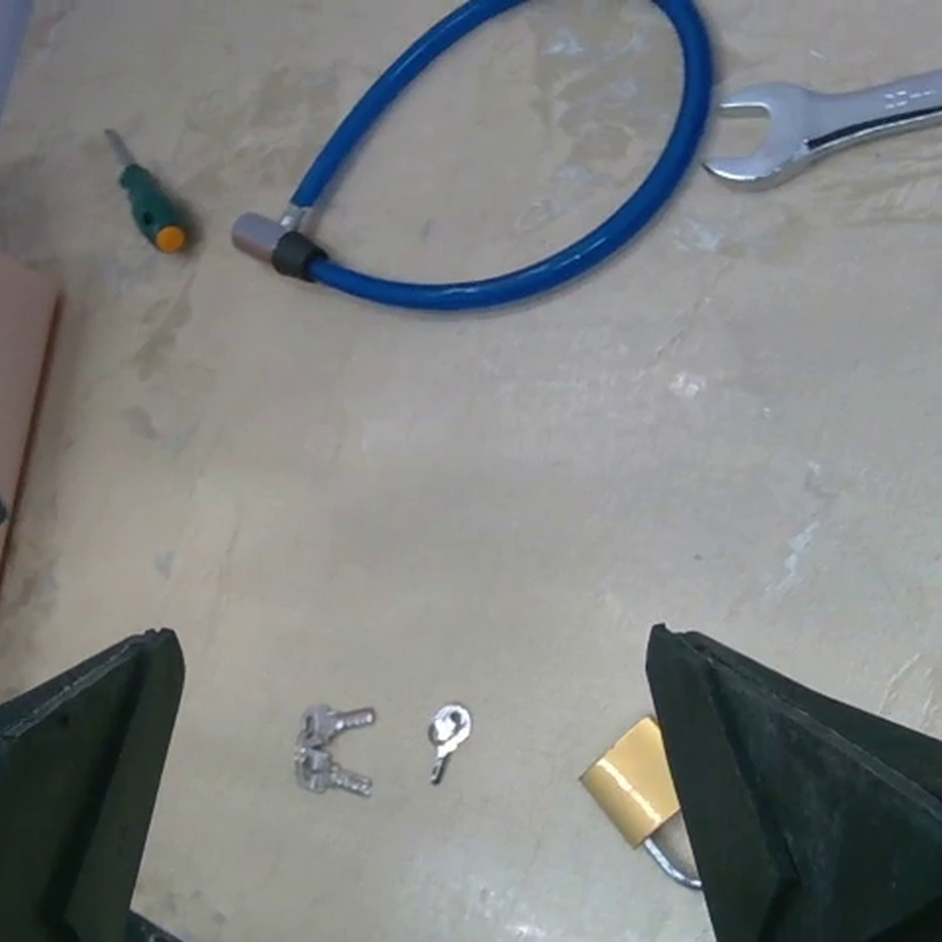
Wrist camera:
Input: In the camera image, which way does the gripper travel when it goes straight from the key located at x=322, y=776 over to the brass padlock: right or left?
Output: Right
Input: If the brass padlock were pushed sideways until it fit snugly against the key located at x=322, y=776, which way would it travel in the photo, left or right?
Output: Left
